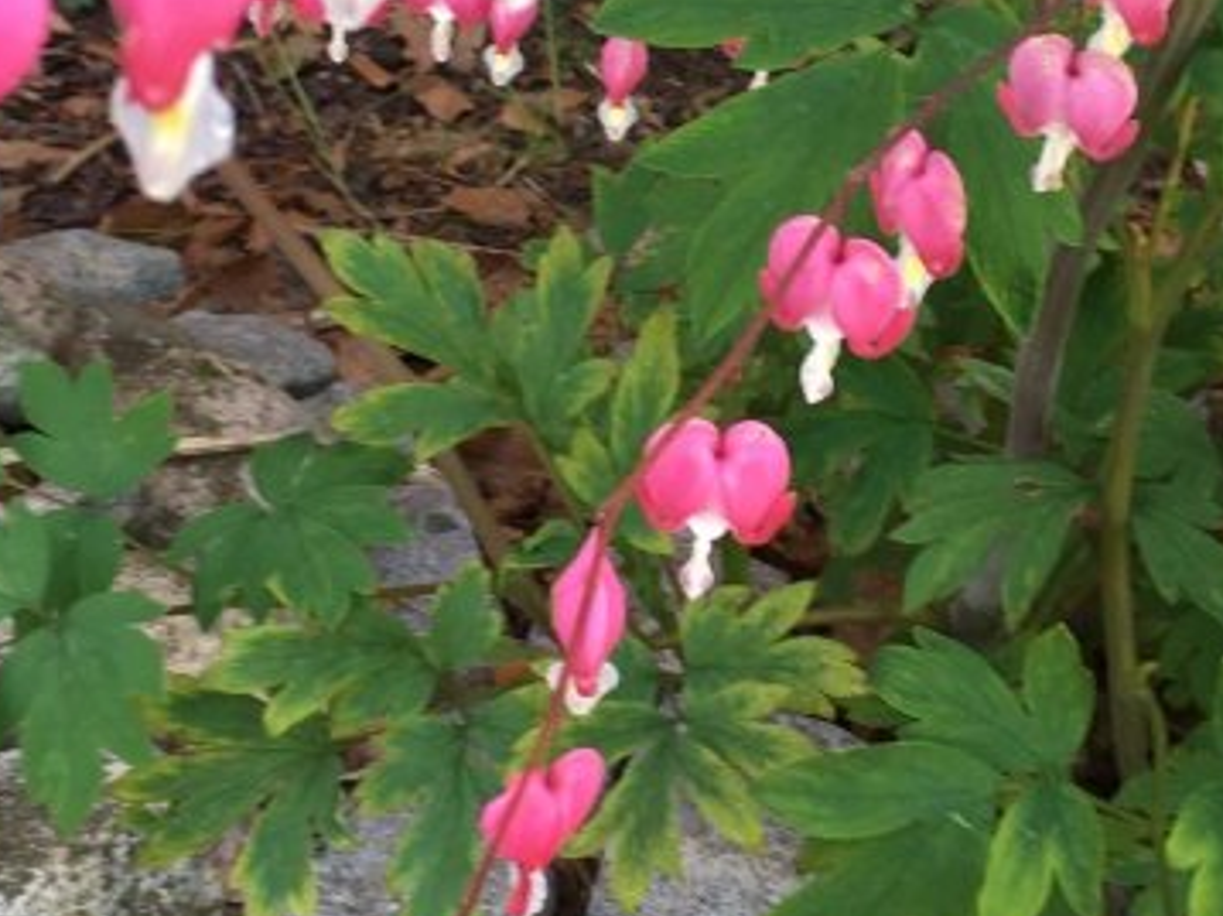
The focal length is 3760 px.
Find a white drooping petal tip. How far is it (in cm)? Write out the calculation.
Pixel: (175, 131)
Opposite edges: (138, 179), (213, 56)
Size in the image = sqrt((213 - 138)**2 + (179 - 56)**2) = 144 px
Real size ~ 1.4 cm
Distance = focal length * real size / size in the image = 3760 * 1.4 / 144 = 36.6 cm
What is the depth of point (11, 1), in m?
0.354
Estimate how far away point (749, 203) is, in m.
0.531
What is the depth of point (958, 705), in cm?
56.0
